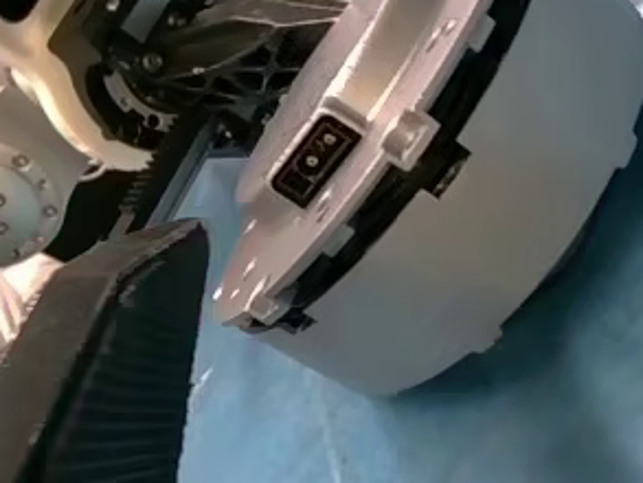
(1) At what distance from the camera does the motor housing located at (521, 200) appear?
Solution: 124 mm, roughly.
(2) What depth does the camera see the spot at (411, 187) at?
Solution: Approximately 123 mm.
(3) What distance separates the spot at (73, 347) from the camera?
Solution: The spot at (73, 347) sits about 71 mm away.
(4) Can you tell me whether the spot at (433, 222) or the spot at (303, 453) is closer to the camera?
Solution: the spot at (433, 222)
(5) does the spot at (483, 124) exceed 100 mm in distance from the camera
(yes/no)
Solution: yes
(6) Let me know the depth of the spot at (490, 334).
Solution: I'd say 135 mm.
